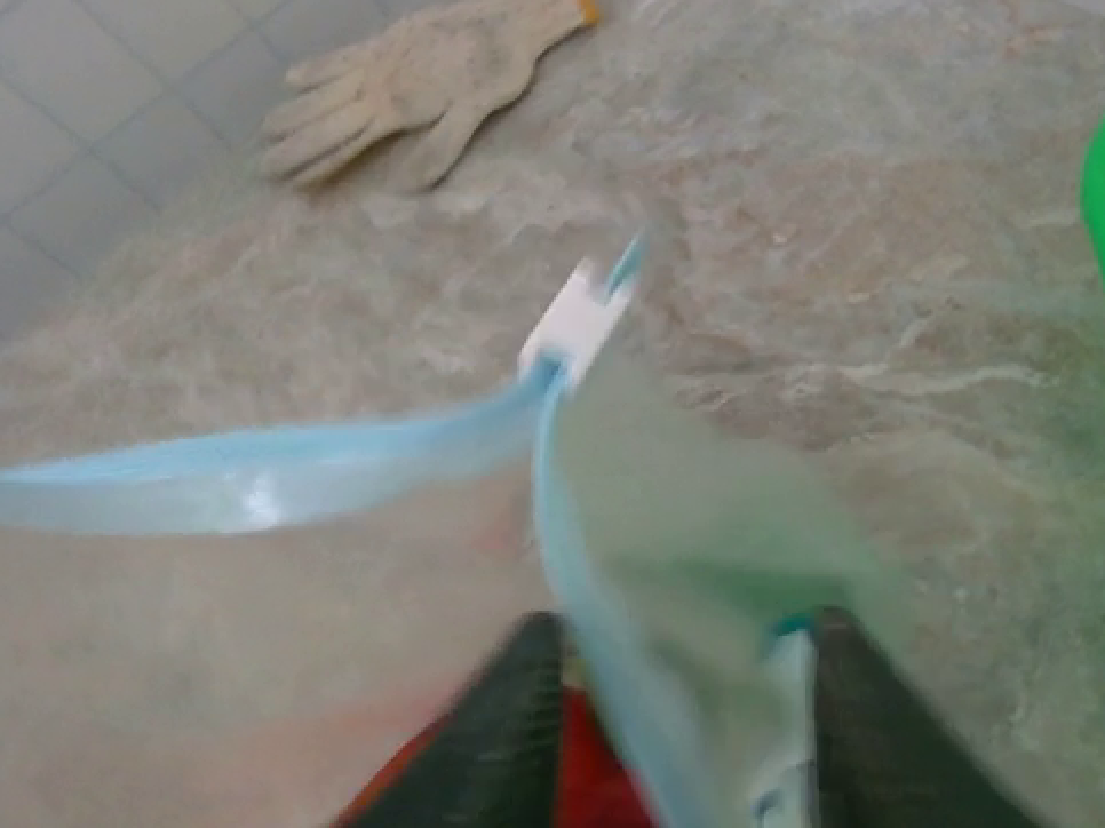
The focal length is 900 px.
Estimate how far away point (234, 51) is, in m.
0.624
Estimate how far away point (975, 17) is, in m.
0.499
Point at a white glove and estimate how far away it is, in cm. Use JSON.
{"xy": [447, 65], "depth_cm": 56.6}
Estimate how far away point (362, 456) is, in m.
0.453
